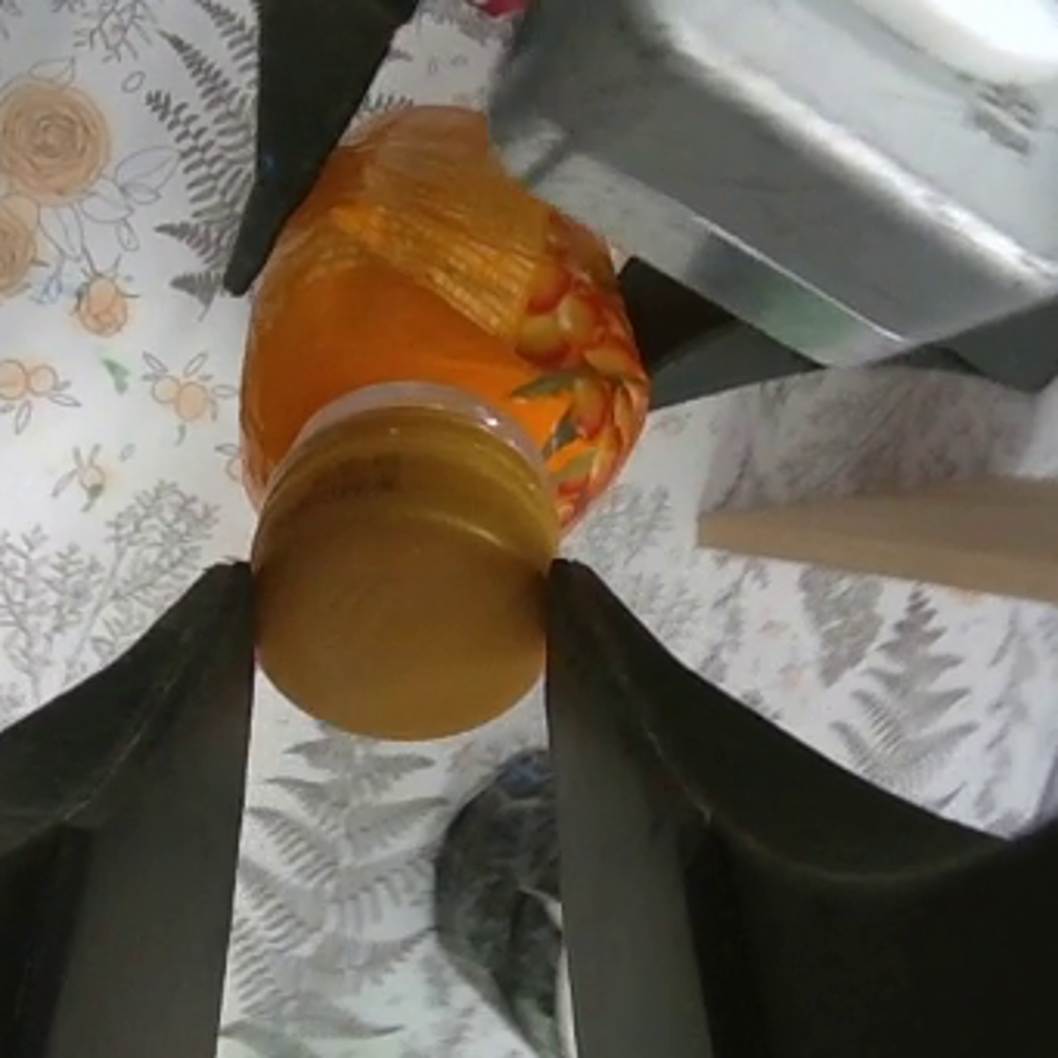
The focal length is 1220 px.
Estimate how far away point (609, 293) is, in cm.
20.3
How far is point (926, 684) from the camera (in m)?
0.60
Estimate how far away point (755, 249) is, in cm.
9.3
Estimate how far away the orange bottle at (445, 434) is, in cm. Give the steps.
True span: about 5.5 cm
Edge pixels: (247, 354), (595, 495)
Span in pixels = sqrt((595 - 247)^2 + (495 - 354)^2) = 375 px
Distance = focal length * true span / span in pixels = 1220 * 5.5 / 375 = 17.9 cm
